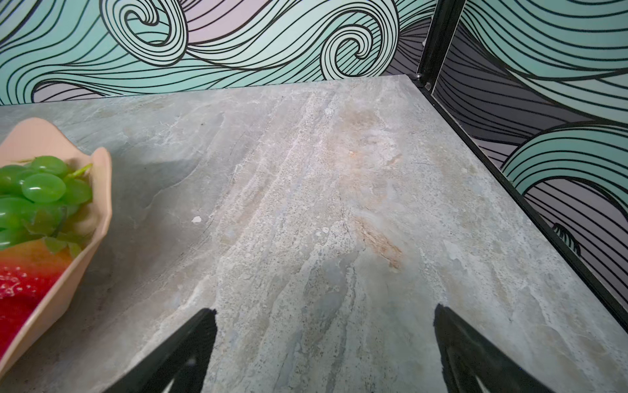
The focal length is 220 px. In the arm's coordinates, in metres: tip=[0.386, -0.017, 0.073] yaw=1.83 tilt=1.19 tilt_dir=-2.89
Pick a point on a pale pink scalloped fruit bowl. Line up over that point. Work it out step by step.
Pale pink scalloped fruit bowl: pixel (100, 190)
Where the gripper would land: (319, 349)
Offset right in the picture ≈ -0.159 m
Offset up in the picture ≈ 0.084 m
Picture right, in the arm's axes = (cos(yaw), sin(yaw)) = (cos(1.83), sin(1.83)) = (-0.256, 0.967)
Picture up, in the arm's axes = (-sin(yaw), cos(yaw)) = (-0.967, -0.256)
Move = offset right × picture right + offset up × picture up = -0.159 × (-0.256, 0.967) + 0.084 × (-0.967, -0.256) = (-0.041, -0.175) m
Target = tip + move = (0.386, -0.017) + (-0.041, -0.175) = (0.345, -0.192) m
Distance to move = √((-0.041)² + (-0.175)²) = 0.180 m
Lined up already (within 0.02 m)? 0.180 ≥ 0.02, so no
